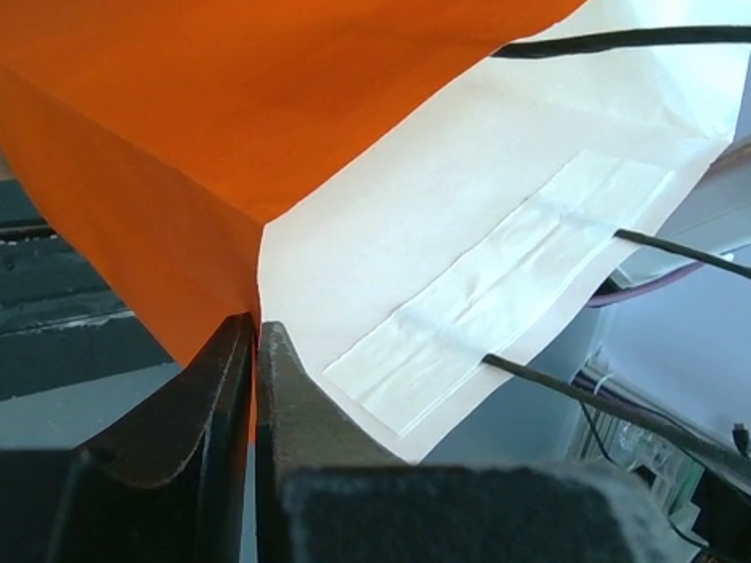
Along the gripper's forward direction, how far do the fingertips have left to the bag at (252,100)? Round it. ~4 centimeters
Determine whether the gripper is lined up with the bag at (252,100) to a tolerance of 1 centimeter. no
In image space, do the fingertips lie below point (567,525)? no
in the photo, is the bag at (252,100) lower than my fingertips no
